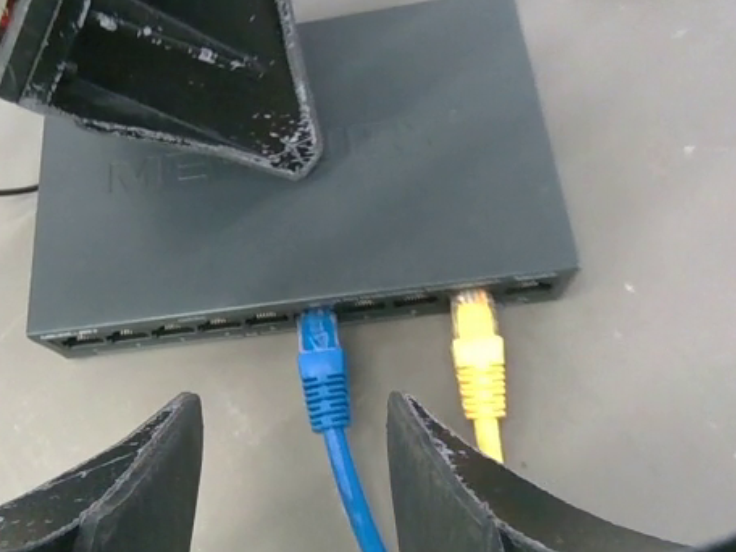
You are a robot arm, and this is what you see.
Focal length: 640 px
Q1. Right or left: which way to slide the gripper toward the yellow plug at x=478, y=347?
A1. right

